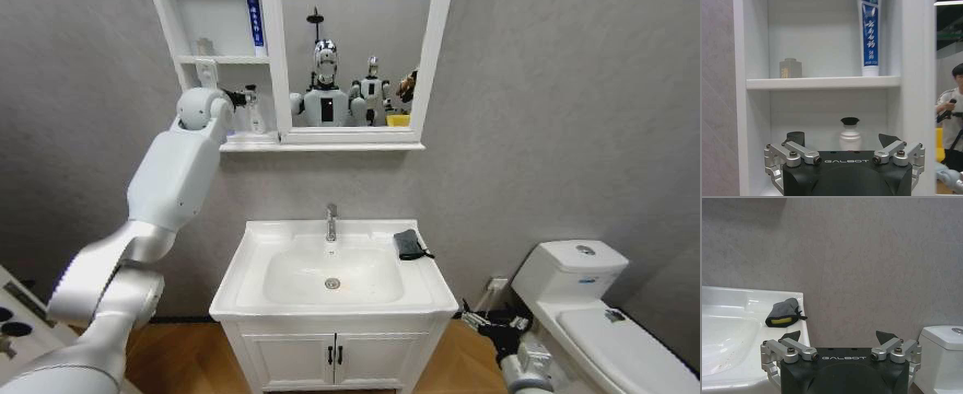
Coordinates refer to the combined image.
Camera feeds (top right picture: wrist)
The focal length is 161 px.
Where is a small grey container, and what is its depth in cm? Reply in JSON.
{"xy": [791, 68], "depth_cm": 30.5}
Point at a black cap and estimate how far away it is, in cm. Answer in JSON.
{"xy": [849, 121], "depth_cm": 29.8}
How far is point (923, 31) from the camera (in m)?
0.234
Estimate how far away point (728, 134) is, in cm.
39.1
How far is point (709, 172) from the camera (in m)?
0.398
